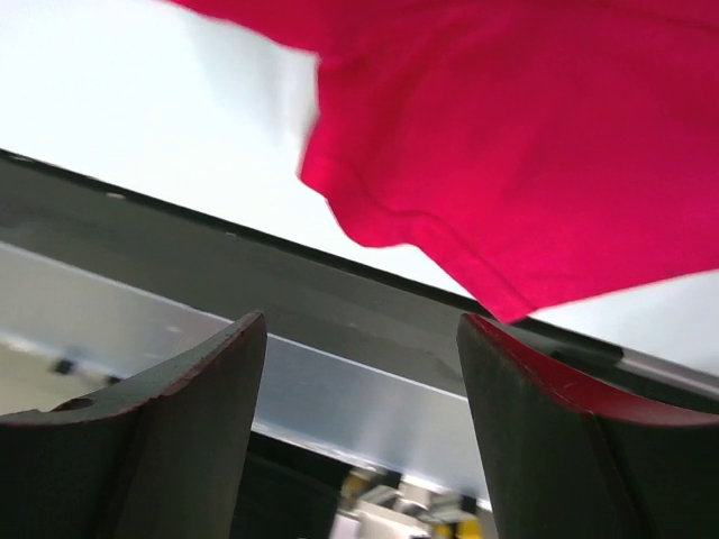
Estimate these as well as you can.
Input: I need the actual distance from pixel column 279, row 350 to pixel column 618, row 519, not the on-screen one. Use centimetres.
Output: about 35.3 centimetres
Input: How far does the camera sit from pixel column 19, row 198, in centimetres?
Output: about 30.8 centimetres
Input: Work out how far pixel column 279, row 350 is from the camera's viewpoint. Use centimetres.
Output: about 39.4 centimetres
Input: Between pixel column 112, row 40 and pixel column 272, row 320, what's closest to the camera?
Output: pixel column 112, row 40
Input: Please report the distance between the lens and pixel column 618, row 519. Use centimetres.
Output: about 6.0 centimetres
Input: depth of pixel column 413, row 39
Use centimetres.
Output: about 13.8 centimetres
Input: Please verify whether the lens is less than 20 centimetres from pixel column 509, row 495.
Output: yes
